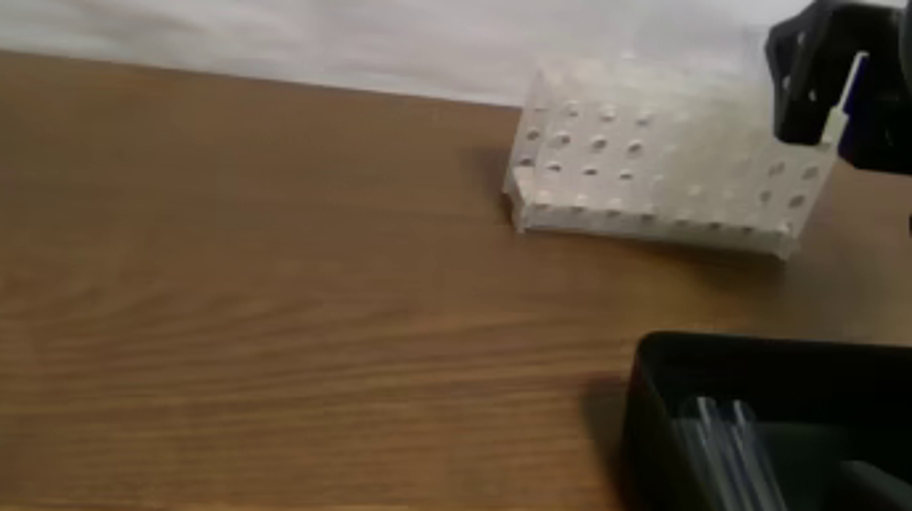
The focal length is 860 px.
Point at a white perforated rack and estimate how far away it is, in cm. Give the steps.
Location: (648, 160)
Edges: (514, 138), (828, 170)
Apparent size = √((828 - 514)² + (170 - 138)²) = 316 px
True size ≈ 18.5 cm
Depth = focal length · true size / apparent size = 860 · 18.5 / 316 = 50.3 cm
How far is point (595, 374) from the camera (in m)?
0.407
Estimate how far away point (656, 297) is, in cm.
47.1
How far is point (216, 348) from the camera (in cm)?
37.9
